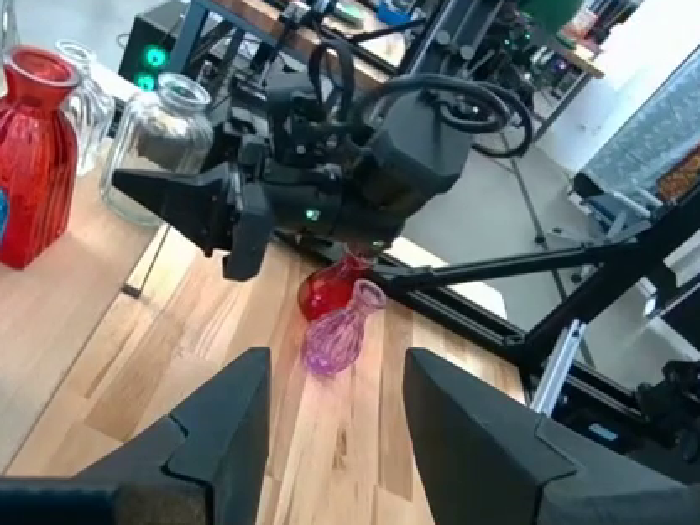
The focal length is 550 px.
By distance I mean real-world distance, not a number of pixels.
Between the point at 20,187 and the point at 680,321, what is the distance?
3.967 metres

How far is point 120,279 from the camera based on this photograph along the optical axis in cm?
33.0

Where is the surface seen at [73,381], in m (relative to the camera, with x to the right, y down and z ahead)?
(-0.226, 0.097, 0.420)

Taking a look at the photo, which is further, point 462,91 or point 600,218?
point 600,218

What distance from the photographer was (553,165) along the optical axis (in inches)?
223.57

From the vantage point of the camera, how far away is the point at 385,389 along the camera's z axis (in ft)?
2.048

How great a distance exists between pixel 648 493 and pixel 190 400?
58mm

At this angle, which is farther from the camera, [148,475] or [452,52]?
[452,52]

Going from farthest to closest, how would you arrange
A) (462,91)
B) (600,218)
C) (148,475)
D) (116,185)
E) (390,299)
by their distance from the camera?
1. (600,218)
2. (390,299)
3. (462,91)
4. (116,185)
5. (148,475)

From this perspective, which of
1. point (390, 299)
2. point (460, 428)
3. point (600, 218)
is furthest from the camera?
point (600, 218)

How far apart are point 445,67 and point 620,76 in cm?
560.5

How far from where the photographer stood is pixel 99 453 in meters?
0.390

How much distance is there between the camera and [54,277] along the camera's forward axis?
30.3cm

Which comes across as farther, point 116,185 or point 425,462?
point 116,185

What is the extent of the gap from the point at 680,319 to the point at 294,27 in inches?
122.89

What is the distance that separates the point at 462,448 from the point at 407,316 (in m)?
0.689

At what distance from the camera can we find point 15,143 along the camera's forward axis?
0.858ft

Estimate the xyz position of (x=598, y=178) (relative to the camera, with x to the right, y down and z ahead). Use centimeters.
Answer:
(216.3, -73.4, 501.9)

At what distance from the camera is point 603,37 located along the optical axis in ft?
17.805

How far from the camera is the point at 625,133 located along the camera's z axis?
15.972ft

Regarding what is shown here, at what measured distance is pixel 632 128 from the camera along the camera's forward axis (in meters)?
4.839

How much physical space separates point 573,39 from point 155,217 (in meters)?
6.029

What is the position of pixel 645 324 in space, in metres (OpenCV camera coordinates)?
(1.909, 0.408, 3.717)
